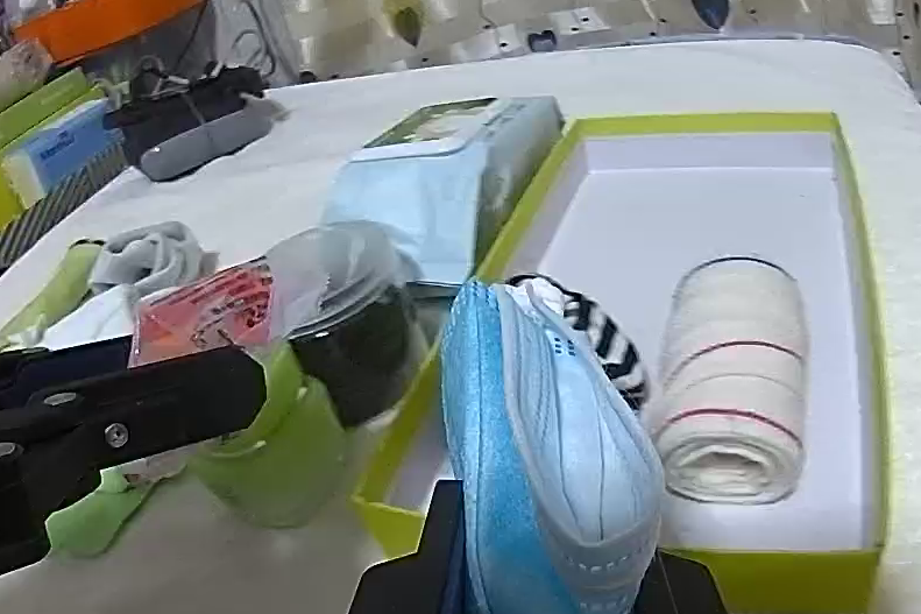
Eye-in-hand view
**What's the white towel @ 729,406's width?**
4.2 cm

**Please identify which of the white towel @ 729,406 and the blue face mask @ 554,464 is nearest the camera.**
Should be the blue face mask.

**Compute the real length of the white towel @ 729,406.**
Somewhere around 7.6 cm.

